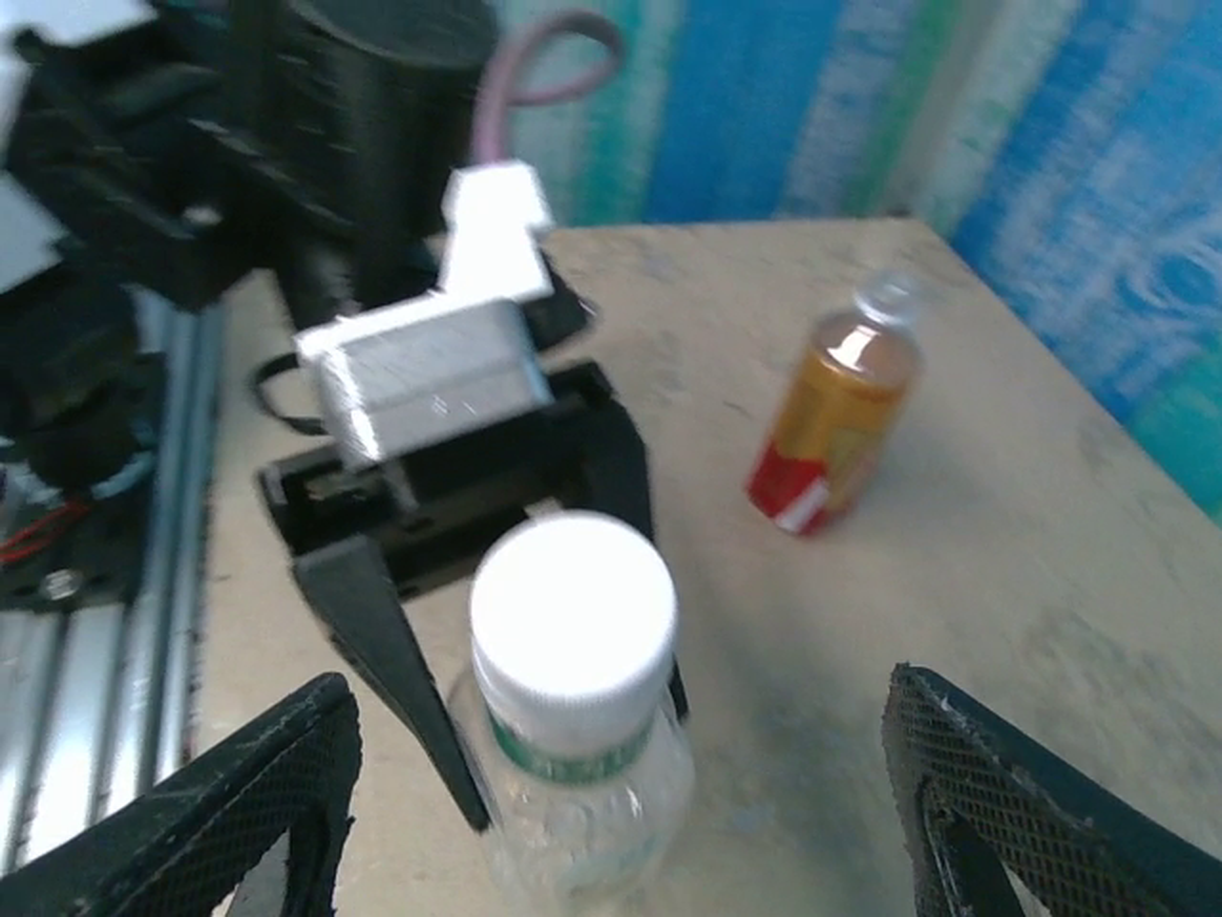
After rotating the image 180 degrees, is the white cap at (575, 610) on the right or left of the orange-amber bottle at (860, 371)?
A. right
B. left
A. right
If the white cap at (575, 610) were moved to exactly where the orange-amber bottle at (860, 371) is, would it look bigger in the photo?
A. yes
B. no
B. no
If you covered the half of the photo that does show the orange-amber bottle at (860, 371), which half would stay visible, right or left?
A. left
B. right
A. left
